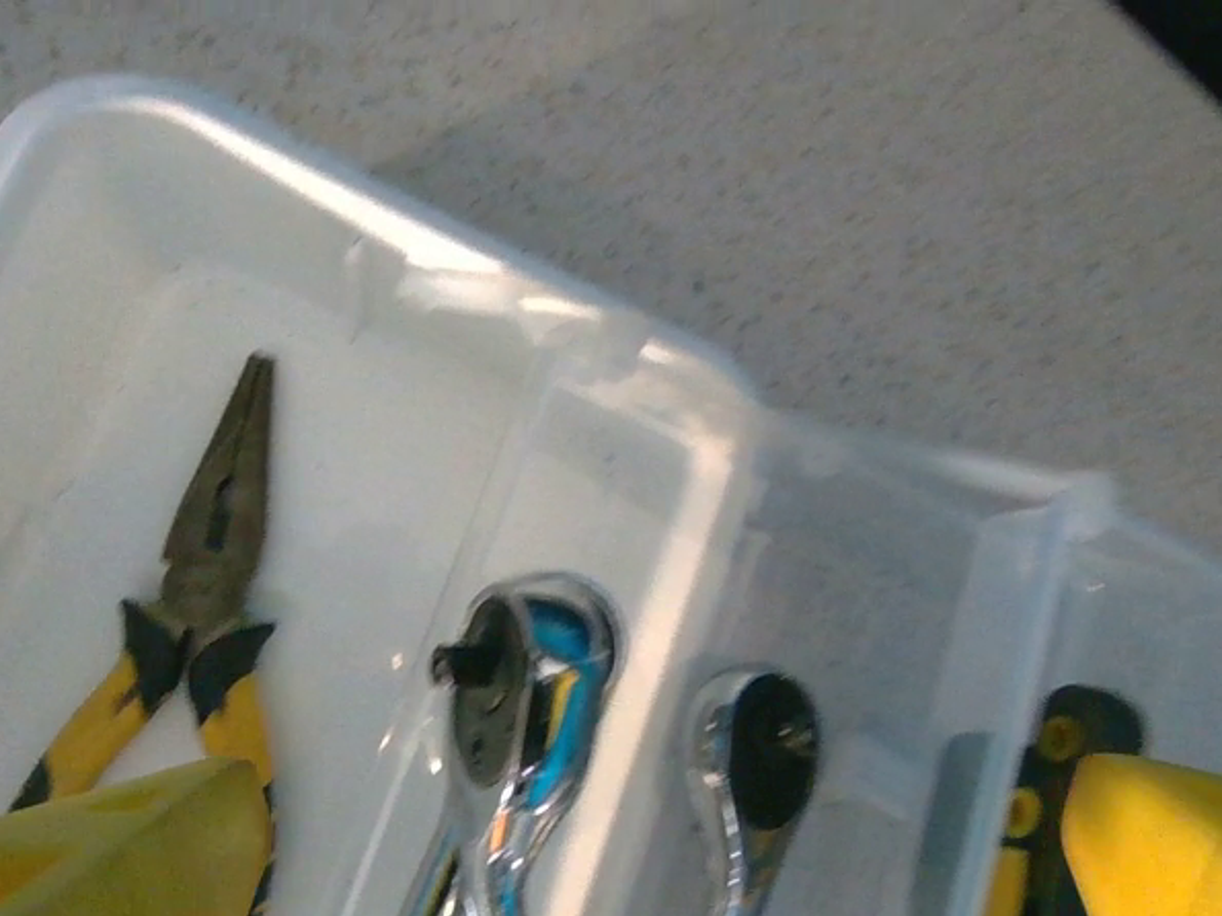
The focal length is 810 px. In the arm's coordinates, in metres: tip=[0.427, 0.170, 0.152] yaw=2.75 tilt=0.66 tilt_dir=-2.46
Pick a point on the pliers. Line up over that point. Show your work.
Pliers: pixel (200, 596)
Spot straight below the gripper: (590, 750)
Error right in the image ≈ -0.070 m
Error up in the image ≈ 0.024 m
Image right, in the arm's axes = (cos(yaw), sin(yaw)) = (cos(2.75), sin(2.75)) = (-0.924, 0.382)
Image up, in the arm's axes = (-sin(yaw), cos(yaw)) = (-0.382, -0.924)
Move = error right * image right + error up * image up = -0.070 * (-0.924, 0.382) + 0.024 * (-0.382, -0.924) = (0.056, -0.049) m
New position = tip + move = (0.427, 0.170) + (0.056, -0.049) = (0.483, 0.121) m
Length of the move = sqrt(0.056^2 + (-0.049)^2) = 0.074 m
Already lined up (within 0.02 m)? 0.074 >= 0.02, so no
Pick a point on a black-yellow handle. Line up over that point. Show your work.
Black-yellow handle: pixel (1044, 822)
Spot straight below the gripper: (590, 750)
Error right in the image ≈ 0.076 m
Error up in the image ≈ -0.015 m
Image right, in the arm's axes = (cos(yaw), sin(yaw)) = (cos(2.75), sin(2.75)) = (-0.924, 0.382)
Image up, in the arm's axes = (-sin(yaw), cos(yaw)) = (-0.382, -0.924)
Move = error right * image right + error up * image up = 0.076 * (-0.924, 0.382) + (-0.015) * (-0.382, -0.924) = (-0.064, 0.043) m
New position = tip + move = (0.427, 0.170) + (-0.064, 0.043) = (0.363, 0.213) m
Length of the move = sqrt((-0.064)^2 + 0.043^2) = 0.077 m
Already lined up (within 0.02 m)? 0.077 >= 0.02, so no
